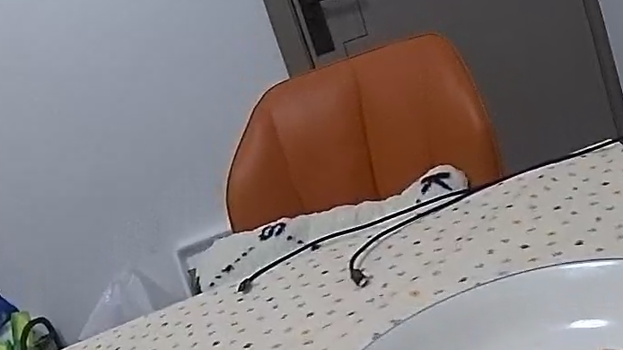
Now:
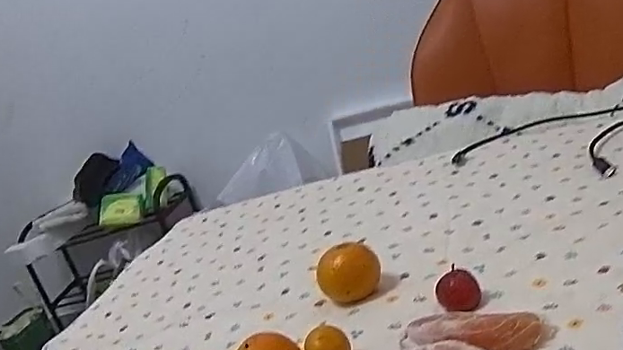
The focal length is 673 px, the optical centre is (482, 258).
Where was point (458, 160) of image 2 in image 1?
[244, 287]
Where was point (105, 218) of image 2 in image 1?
out of view
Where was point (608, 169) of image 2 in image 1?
[362, 279]
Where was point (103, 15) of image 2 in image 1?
out of view
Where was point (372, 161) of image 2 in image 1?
[197, 291]
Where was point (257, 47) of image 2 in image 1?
[99, 185]
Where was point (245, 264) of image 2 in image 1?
out of view
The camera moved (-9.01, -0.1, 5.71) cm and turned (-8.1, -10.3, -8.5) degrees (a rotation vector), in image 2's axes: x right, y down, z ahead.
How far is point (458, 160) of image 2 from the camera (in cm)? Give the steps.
Match in image 1: (244, 287)
Lens distortion: too large to triangulate
Depth by eye ≈ 60.0 cm
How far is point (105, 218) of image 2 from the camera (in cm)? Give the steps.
Match in image 1: out of view, so can't triangulate
Depth by eye ≈ 175.5 cm
